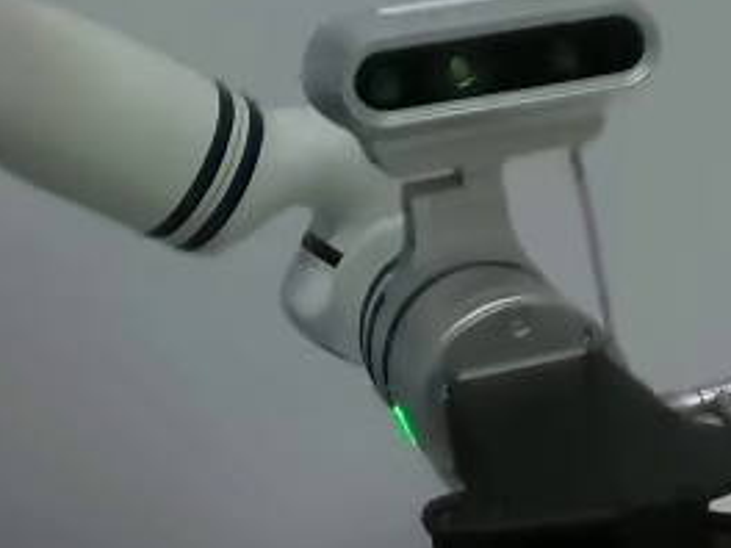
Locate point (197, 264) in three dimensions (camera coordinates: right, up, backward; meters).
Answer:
(-0.084, 0.005, -0.843)

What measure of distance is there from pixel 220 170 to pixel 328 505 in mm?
353

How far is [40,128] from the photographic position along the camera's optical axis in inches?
20.14

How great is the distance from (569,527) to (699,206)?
0.469 meters

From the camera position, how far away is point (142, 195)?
1.763ft

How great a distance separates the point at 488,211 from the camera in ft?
1.629

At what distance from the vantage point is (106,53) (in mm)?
525

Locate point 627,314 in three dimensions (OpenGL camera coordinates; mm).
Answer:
(133, -20, -856)

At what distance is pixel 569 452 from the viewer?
1.401 feet

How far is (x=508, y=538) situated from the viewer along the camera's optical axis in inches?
16.07

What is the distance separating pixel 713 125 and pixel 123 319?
0.313 metres

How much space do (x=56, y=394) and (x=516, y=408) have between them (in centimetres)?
46.0

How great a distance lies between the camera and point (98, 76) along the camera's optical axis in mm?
518

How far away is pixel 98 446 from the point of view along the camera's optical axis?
859 millimetres

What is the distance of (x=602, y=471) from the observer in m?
0.420

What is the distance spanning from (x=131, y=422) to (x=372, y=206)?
31.5 cm

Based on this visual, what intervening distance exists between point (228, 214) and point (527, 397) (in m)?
0.156

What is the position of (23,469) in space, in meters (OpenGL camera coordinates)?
(-0.171, -0.097, -0.862)
